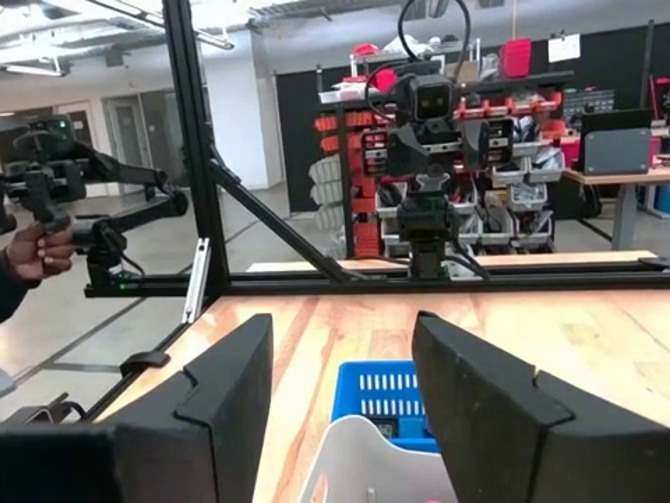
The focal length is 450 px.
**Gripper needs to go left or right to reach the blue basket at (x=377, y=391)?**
Right.

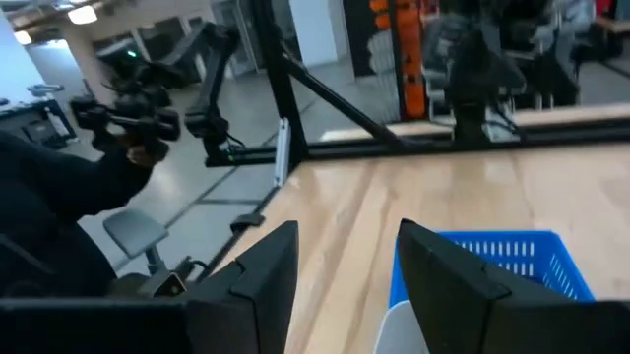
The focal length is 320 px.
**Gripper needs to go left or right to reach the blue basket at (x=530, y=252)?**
Right.

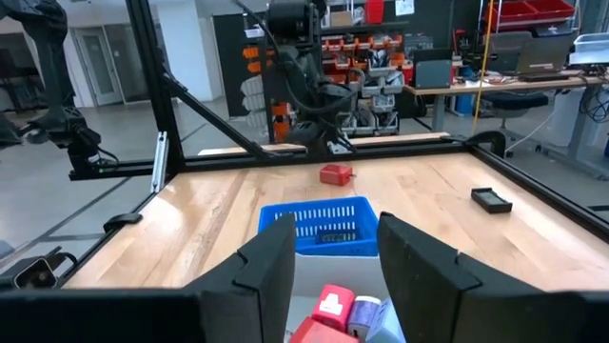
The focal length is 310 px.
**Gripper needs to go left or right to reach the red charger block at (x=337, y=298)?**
Right.

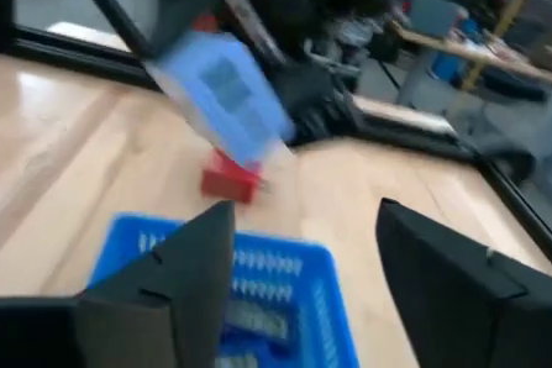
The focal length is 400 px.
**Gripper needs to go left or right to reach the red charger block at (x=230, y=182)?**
Left.

